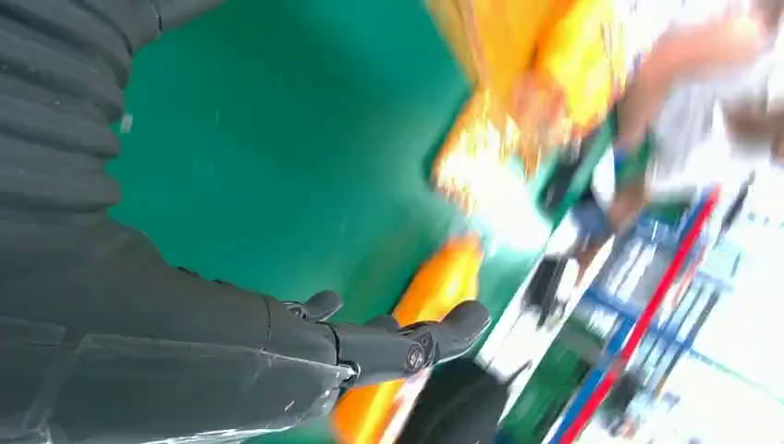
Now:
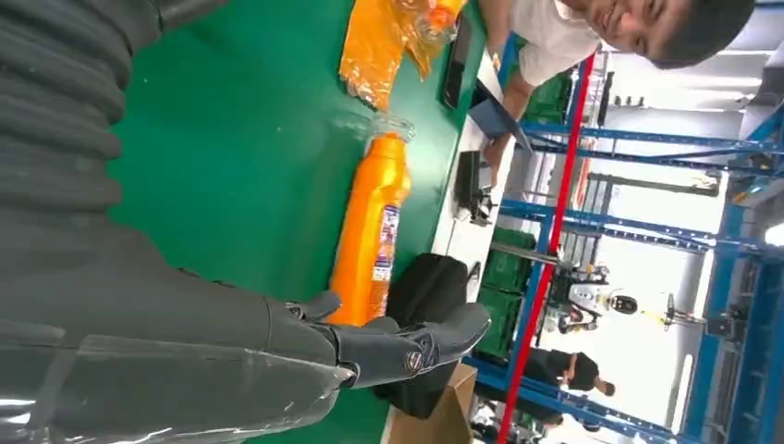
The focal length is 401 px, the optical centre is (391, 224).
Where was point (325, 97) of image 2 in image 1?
[409, 191]
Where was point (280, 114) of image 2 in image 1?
[352, 204]
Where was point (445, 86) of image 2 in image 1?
[549, 187]
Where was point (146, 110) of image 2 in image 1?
[205, 195]
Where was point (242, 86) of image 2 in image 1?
[319, 176]
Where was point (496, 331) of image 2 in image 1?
[530, 421]
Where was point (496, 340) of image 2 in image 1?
[528, 432]
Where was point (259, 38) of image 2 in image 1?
[352, 129]
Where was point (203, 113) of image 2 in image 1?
[267, 200]
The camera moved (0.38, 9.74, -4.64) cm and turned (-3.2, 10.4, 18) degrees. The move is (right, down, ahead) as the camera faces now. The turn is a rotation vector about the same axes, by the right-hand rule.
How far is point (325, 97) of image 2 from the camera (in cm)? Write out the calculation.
Match in image 1: (409, 191)
Lens distortion: small
Without the rotation = (409, 191) rotated by (3.2, -10.4, -18) degrees = (322, 176)
Shift in y = 176 − 97 = 79 px
Pixels from centre = 176 − 224 = -48 px
Depth = (focal length × move down − pixels from centre × move ahead) / shift = (401 × 9.74 − (-48) × (-4.64)) / 79 = (3905.74 − 222.72) / 79 = 3683.02 / 79 = 46.6 cm
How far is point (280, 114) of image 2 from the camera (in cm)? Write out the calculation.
Match in image 1: (352, 204)
Lens distortion: small
Without the rotation = (352, 204) rotated by (3.2, -10.4, -18) degrees = (269, 206)
Shift in y = 206 − 114 = 92 px
Pixels from centre = 206 − 224 = -18 px
Depth = (focal length × move down − pixels from centre × move ahead) / shift = (401 × 9.74 − (-18) × (-4.64)) / 92 = (3905.74 − 83.52) / 92 = 3822.22 / 92 = 41.5 cm
